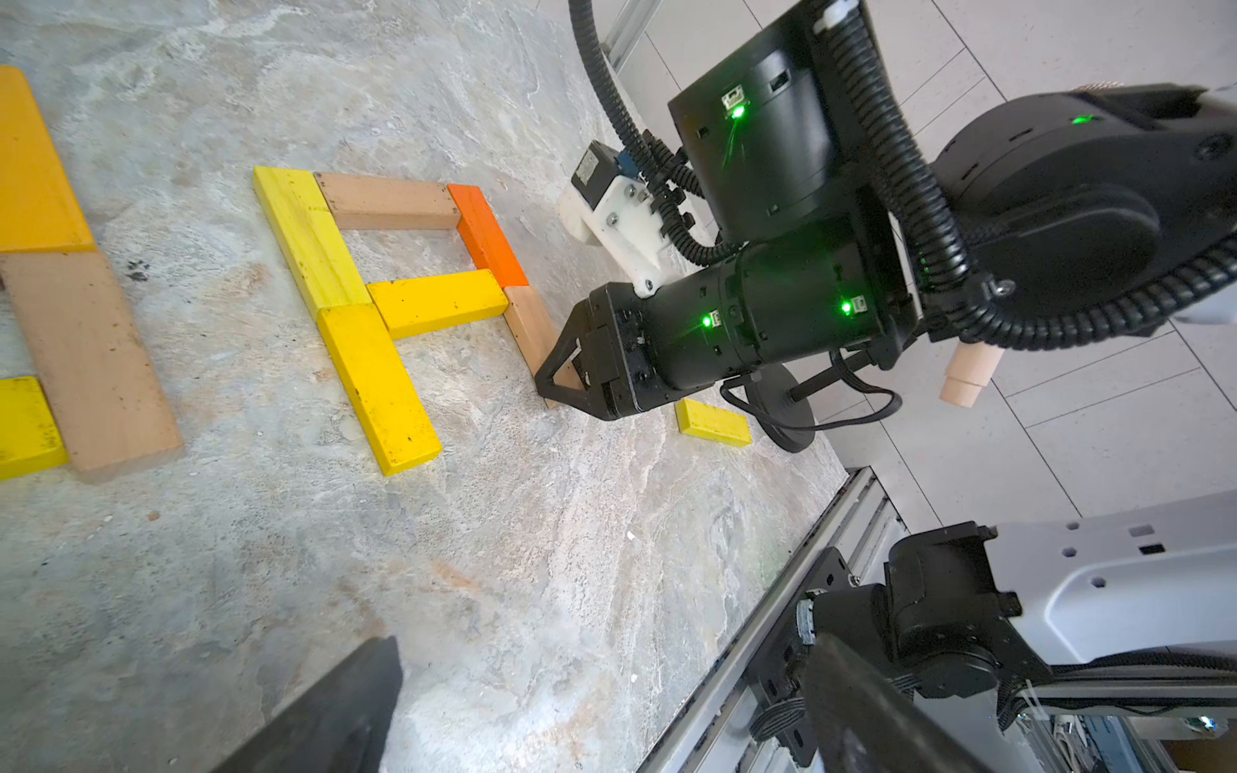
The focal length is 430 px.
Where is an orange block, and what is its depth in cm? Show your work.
Location: (487, 245)
Edge pixels: (457, 185), (508, 286)
Apparent span = sqrt((508 - 457)^2 + (286 - 185)^2) = 113 px
Physical span ≈ 8.6 cm
Distance = focal length * physical span / apparent span = 430 * 8.6 / 113 = 32.7 cm
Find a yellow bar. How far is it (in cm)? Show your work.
Location: (427, 304)
Edge pixels: (380, 312), (500, 288)
Apparent span = sqrt((500 - 380)^2 + (312 - 288)^2) = 122 px
Physical span ≈ 8.4 cm
Distance = focal length * physical span / apparent span = 430 * 8.4 / 122 = 29.6 cm
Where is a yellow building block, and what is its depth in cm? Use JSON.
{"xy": [706, 422], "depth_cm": 40.0}
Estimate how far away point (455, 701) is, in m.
0.204
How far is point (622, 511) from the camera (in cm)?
31.0
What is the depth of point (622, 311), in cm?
24.4
